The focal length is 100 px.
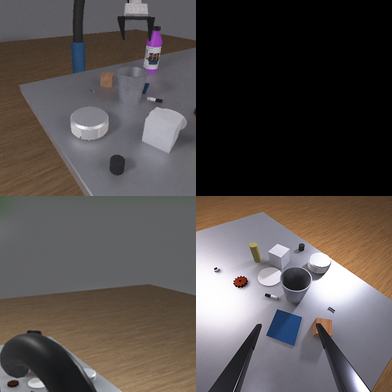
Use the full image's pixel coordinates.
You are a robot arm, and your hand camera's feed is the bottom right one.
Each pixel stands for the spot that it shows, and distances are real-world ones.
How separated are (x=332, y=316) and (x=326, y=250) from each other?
1.44 meters

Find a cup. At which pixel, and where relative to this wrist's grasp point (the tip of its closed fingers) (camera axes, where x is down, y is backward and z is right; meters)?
[295, 283], offset (-0.077, -0.183, 0.011)

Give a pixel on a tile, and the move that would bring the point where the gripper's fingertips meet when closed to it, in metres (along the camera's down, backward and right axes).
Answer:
[284, 327], offset (0.049, -0.137, -0.019)

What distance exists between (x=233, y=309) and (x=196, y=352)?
0.426 ft

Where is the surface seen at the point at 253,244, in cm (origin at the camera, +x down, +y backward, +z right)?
(-17.8, -35.6, -14.7)

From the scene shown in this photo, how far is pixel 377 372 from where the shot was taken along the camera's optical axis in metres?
0.24

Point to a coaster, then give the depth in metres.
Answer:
[269, 277], 0.366 metres

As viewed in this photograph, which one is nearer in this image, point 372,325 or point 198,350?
point 198,350

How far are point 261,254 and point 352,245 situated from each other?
5.457 feet

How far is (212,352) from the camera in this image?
0.787 feet

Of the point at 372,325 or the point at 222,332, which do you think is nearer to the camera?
the point at 222,332

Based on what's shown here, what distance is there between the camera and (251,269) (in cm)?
38.6

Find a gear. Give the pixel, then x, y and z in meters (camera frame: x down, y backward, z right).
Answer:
(240, 282), at (-0.042, -0.341, -0.185)

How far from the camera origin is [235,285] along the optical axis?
0.33m

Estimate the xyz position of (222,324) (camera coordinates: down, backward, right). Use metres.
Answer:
(0.086, -0.276, -0.203)

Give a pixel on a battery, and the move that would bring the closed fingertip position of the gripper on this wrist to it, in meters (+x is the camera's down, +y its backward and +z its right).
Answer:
(271, 296), offset (-0.034, -0.178, -0.064)

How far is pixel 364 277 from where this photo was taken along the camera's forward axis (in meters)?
1.26

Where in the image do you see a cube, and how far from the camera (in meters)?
(325, 325), 0.251 meters

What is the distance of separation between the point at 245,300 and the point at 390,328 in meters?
0.44

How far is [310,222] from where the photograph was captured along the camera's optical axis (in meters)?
1.93

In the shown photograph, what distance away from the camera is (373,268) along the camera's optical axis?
1.35m

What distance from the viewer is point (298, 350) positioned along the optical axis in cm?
25.4
